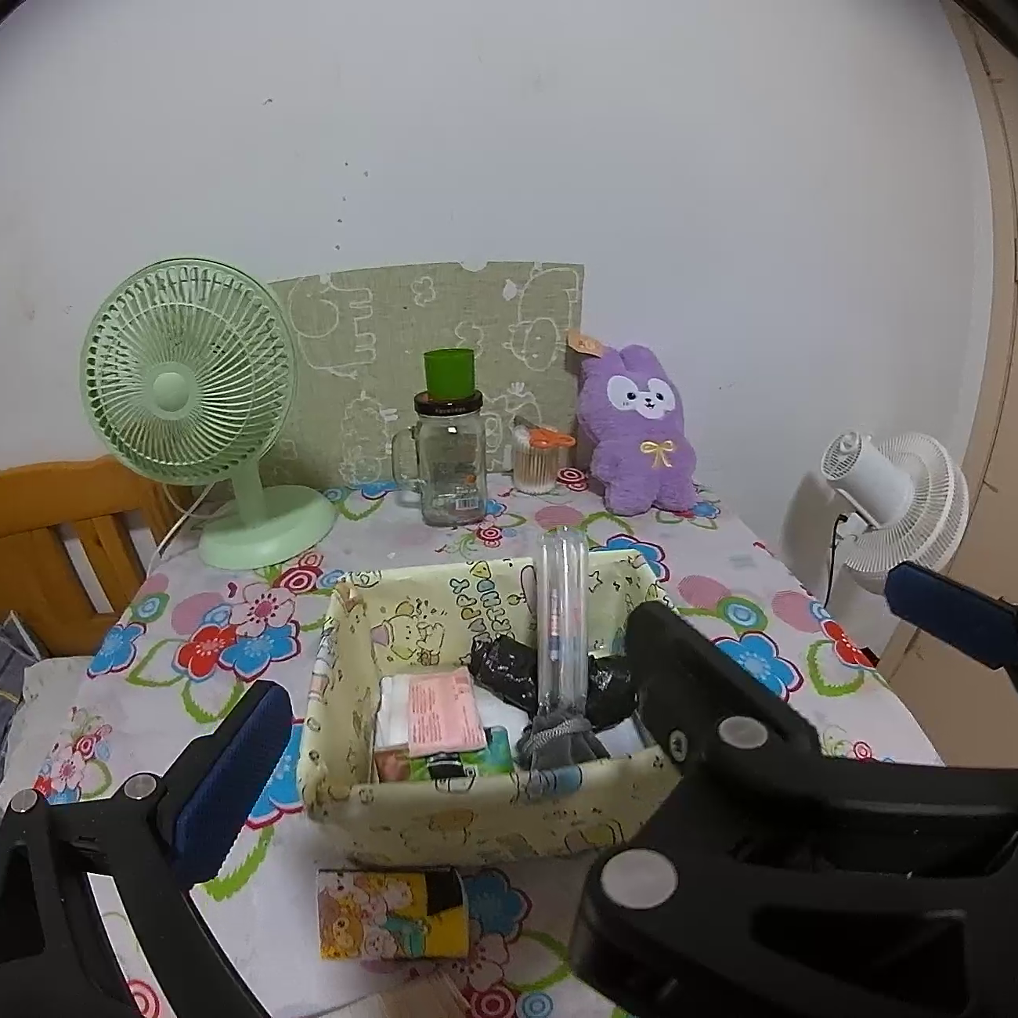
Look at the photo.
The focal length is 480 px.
1. Distance, the pink packet seen at <442, 702> to the green lid seen at <450, 369>?
They're about 32.8 centimeters apart.
2. How wide do my fingers need to spread to hold the green lid seen at <450, 369>?
Close to 4.9 centimeters.
3. Out of the green lid seen at <450, 369> and the purple plush rabbit seen at <629, 401>, which is closer in?
The green lid is the nearer one.
4. How far does the camera sit from the pink packet seen at <442, 702>?
26.2 centimeters.
